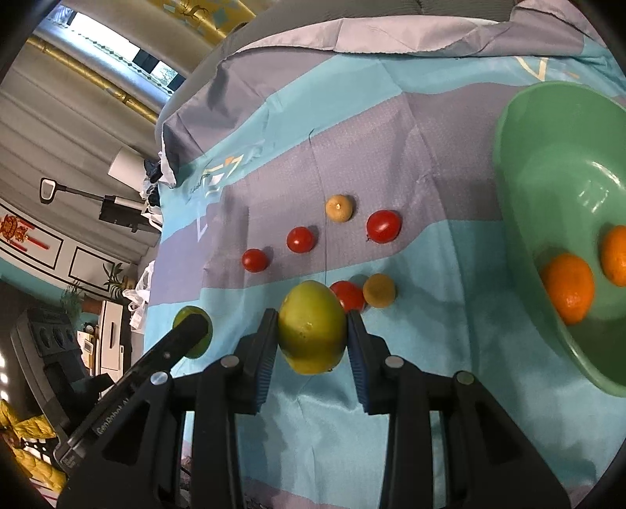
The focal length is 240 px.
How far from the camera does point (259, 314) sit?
257mm

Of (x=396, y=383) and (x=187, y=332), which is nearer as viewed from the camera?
(x=396, y=383)

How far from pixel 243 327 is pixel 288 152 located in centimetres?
22.3

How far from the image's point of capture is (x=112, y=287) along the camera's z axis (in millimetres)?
1675

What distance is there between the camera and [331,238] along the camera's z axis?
0.781ft

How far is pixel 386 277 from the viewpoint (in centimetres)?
17.3

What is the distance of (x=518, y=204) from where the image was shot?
0.079 metres

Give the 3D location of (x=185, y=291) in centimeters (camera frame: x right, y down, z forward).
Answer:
(-22.4, 6.2, 37.4)

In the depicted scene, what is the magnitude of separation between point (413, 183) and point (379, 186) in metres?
0.046

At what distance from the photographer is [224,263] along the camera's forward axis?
30.0 cm

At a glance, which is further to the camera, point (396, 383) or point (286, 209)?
point (286, 209)

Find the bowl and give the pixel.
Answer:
(548, 164)

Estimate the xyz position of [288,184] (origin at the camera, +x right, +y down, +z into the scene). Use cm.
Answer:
(-3.3, -9.0, 29.3)

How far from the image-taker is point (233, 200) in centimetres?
33.7

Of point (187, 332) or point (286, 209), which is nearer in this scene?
point (187, 332)

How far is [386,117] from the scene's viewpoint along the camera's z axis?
0.216 meters

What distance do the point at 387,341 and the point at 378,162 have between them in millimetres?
167
